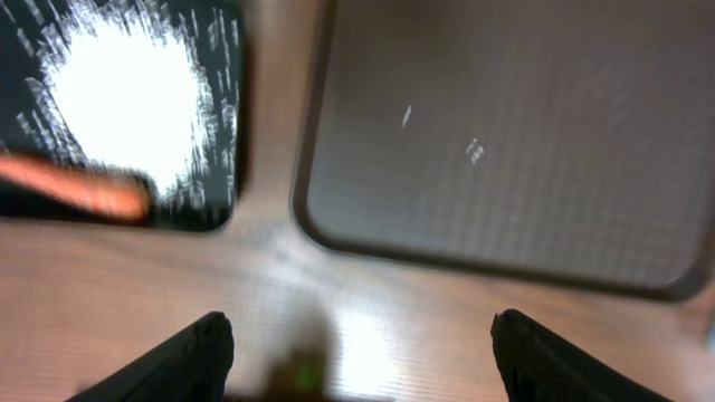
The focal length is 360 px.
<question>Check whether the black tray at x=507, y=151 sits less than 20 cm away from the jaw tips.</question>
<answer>No</answer>
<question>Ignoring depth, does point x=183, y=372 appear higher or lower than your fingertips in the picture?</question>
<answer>Lower</answer>
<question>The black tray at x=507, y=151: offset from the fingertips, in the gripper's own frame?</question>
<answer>Right 13.4 cm, down 3.2 cm, forward 24.7 cm</answer>
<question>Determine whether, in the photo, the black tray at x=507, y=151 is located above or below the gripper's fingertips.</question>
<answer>Above</answer>
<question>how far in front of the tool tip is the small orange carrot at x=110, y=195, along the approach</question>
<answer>19.3 cm</answer>
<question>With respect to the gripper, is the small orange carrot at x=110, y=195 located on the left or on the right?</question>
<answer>Left</answer>
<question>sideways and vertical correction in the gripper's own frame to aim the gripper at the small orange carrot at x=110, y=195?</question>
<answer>Left 20.3 cm, down 5.2 cm</answer>
